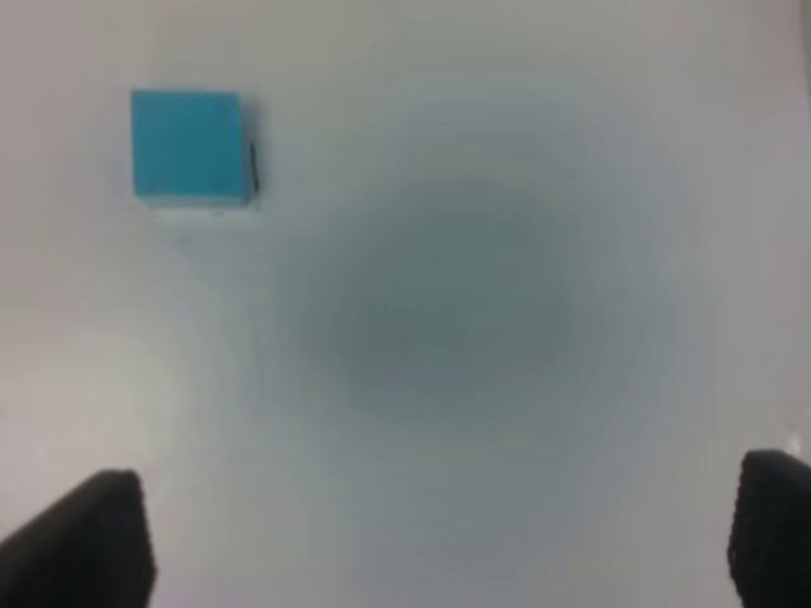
Is the blue cube still farther away than 40 centimeters along the line the tool tip is pointing?
=> No.
side-to-side offset of the blue cube from fingertips
In centimetres, please. Use signs: + is left.
=> +9
